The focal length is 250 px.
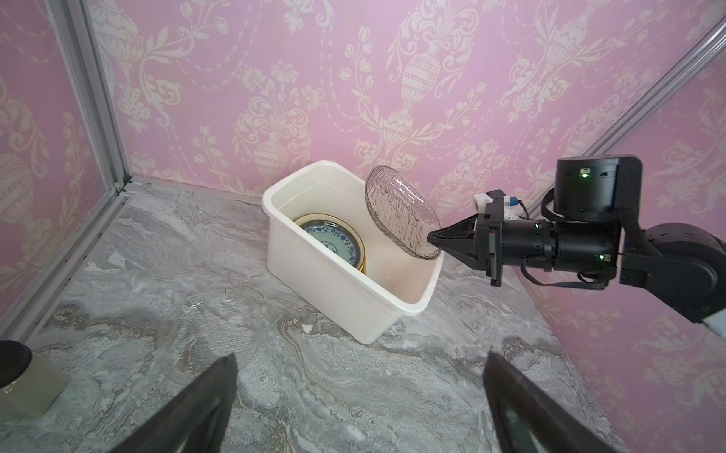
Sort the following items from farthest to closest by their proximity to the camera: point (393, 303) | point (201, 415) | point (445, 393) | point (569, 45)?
1. point (569, 45)
2. point (445, 393)
3. point (393, 303)
4. point (201, 415)

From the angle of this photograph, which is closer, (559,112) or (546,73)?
(546,73)

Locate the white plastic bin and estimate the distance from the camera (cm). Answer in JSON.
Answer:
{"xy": [325, 290], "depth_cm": 47.0}

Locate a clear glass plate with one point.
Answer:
(396, 211)

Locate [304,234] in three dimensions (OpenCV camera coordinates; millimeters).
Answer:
(-89, 19, 411)

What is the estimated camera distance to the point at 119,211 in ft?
1.708

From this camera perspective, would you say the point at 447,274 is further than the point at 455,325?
Yes

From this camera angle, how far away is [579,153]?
2.534 ft

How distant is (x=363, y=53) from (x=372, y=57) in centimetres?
1.9

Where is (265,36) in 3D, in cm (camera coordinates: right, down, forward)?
(-17.7, -32.5, 47.6)

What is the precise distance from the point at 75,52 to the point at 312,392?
0.667 meters

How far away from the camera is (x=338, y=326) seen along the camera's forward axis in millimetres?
520

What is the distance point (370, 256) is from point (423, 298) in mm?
261

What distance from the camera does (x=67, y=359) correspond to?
348 millimetres

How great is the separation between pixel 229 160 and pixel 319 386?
0.512 m

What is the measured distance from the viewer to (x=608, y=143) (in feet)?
2.397

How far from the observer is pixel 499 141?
27.71 inches

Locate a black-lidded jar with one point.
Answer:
[23,380]

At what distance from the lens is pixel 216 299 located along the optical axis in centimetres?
47.0

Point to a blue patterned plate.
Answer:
(334, 241)

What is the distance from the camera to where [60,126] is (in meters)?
0.437
